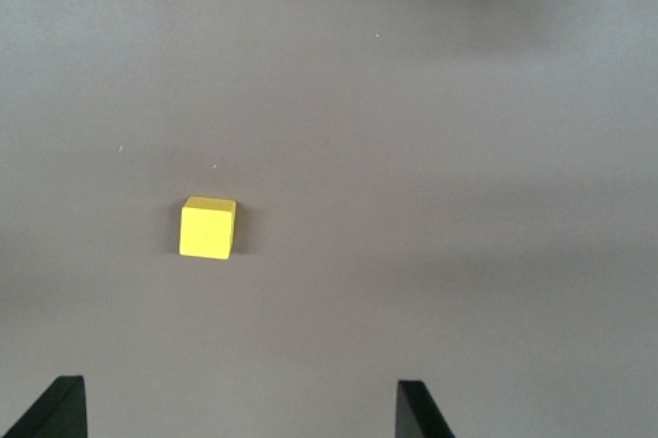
If this photo were rotated 90 degrees counterclockwise, would the yellow block located at x=207, y=226 end up nearer the top or bottom?
Answer:
bottom
After a quarter turn to the left, which edge would the yellow block located at x=207, y=226 be closer to, the bottom or top?
Answer:
bottom
